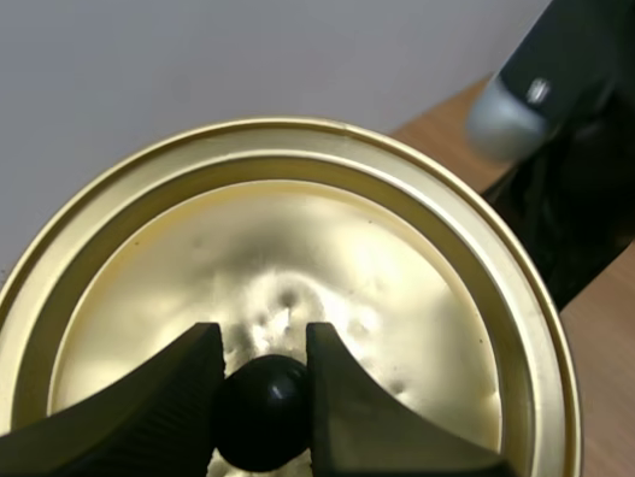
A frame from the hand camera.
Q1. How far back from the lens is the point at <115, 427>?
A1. about 7.0cm

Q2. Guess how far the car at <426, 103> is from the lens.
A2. I can't find the car in this picture.

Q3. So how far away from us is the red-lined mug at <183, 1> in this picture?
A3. I can't spot any red-lined mug.

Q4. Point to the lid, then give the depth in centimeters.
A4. <403, 275>, 15.2cm

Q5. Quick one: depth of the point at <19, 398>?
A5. about 13.0cm

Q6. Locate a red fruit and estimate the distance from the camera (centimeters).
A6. This photo doesn't show any red fruit.

